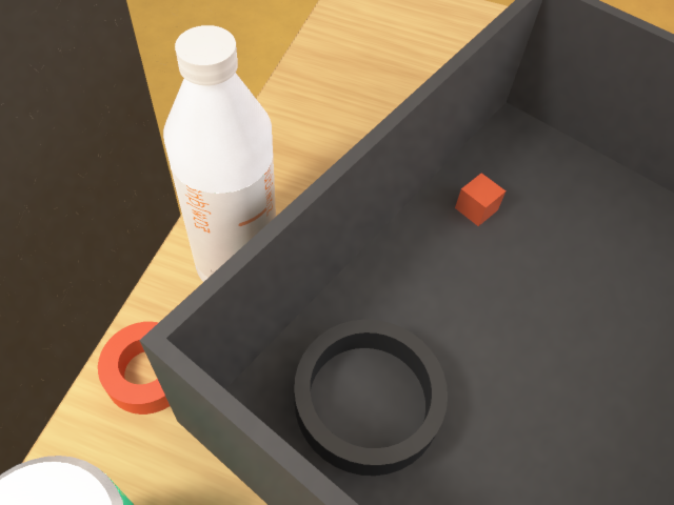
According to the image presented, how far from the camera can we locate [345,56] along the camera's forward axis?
61.6 cm

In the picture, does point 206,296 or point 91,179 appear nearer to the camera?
point 206,296

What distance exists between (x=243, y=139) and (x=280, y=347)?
0.157 m

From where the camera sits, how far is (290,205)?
0.365 m

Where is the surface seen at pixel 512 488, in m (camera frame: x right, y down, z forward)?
(0.107, 0.144, 0.401)

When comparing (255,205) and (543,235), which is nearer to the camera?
(255,205)

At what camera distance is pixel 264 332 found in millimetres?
425

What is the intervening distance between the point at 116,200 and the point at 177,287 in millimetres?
598

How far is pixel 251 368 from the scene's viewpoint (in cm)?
43.5

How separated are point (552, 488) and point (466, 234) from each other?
0.628 feet

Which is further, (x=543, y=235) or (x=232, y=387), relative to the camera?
(x=543, y=235)

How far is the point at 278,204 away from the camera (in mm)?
516

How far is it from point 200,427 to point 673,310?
1.121ft

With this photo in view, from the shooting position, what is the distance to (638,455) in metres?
0.417

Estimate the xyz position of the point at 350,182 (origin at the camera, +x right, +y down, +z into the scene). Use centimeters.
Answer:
(0.8, -4.2, 39.6)

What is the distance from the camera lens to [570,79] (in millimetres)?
530

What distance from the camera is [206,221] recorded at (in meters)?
0.396
